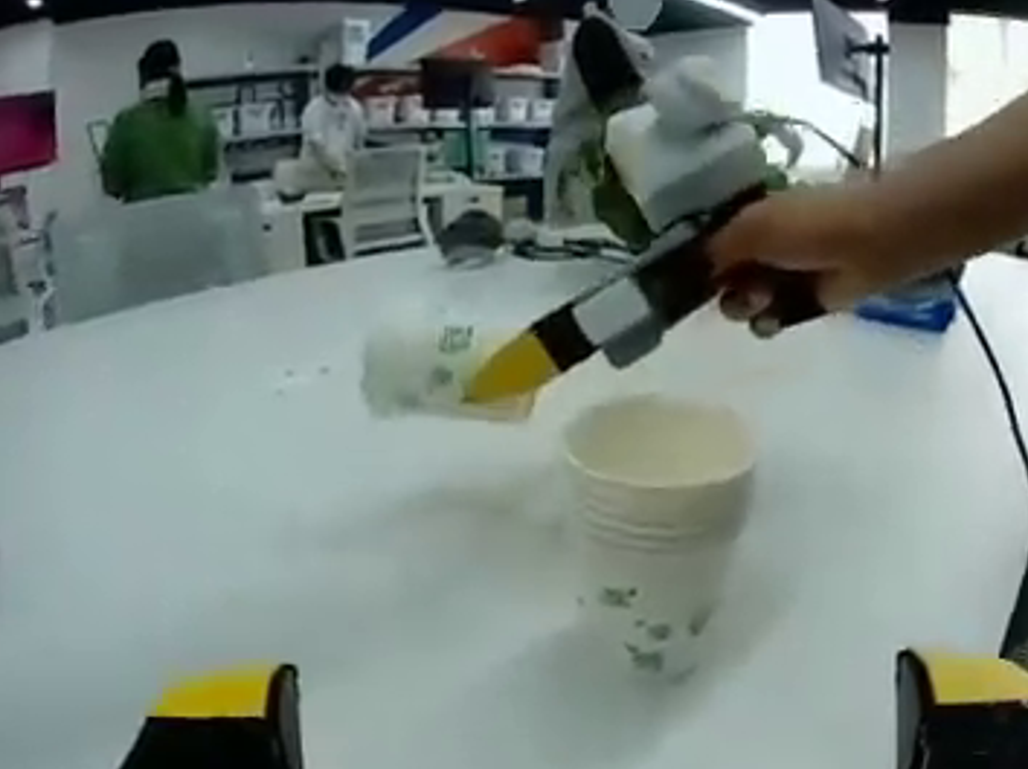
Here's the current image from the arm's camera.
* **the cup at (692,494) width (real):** 6 centimetres
